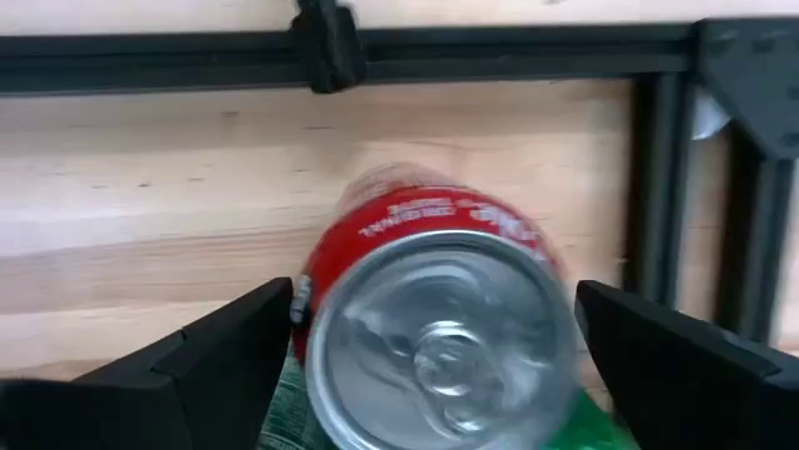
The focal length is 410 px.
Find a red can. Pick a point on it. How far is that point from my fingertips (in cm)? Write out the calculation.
Where the fingertips would meet: at (446, 293), depth ≈ 10.9 cm
Red can: at (430, 318), depth ≈ 8.9 cm
Forward = object depth - fingertip depth = 8.9 - 10.9 = -2.0 cm
Right of the fingertips ≈ -0.5 cm
Down from the fingertips ≈ 0.2 cm
Distance = √(forward² + right² + down²) = √((-2.0)² + (-0.5)² + 0.2²) = 2.1 cm
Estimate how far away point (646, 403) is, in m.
0.081
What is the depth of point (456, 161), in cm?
19.1
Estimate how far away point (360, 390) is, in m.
0.089
